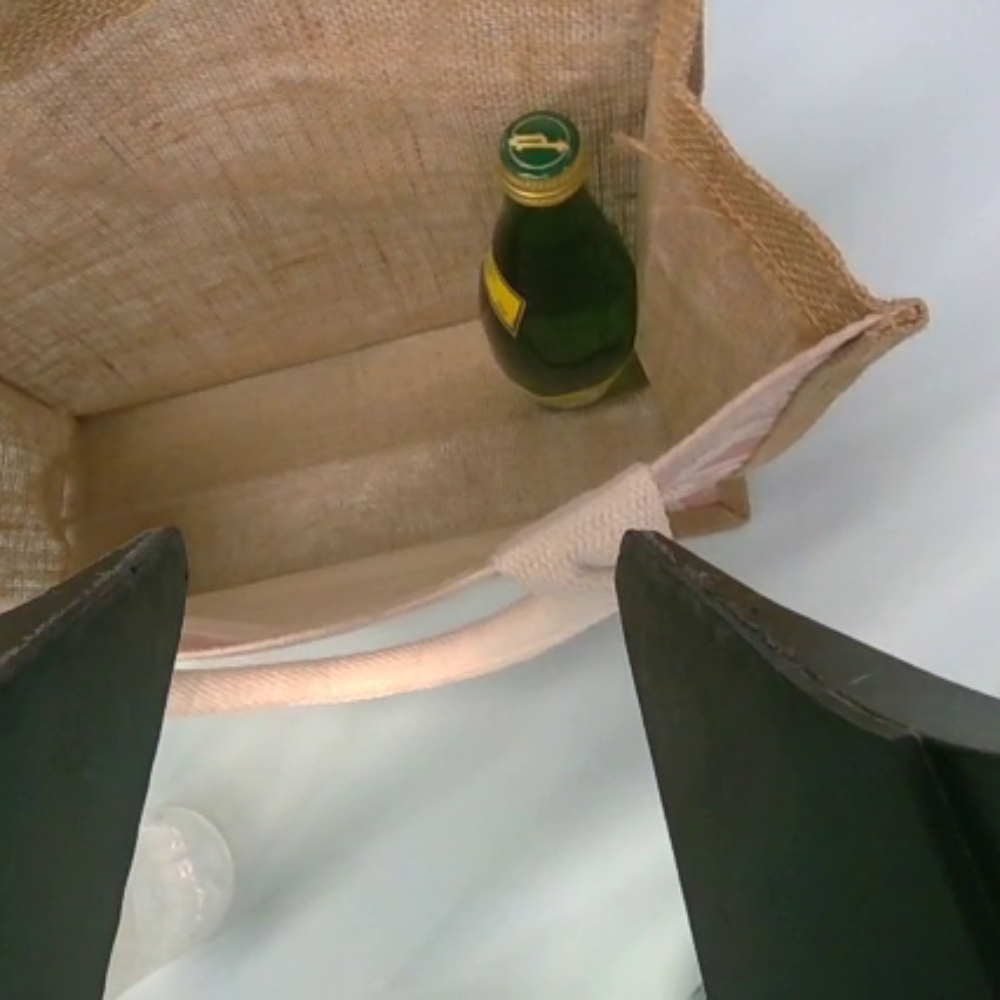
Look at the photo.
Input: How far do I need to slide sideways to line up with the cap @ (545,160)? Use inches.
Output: 1.8 in to the right
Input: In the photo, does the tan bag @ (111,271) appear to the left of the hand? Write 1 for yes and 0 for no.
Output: 1
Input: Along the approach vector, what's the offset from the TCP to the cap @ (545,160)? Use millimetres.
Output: 167 mm
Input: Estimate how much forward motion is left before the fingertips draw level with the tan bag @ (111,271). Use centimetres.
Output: 22.8 cm
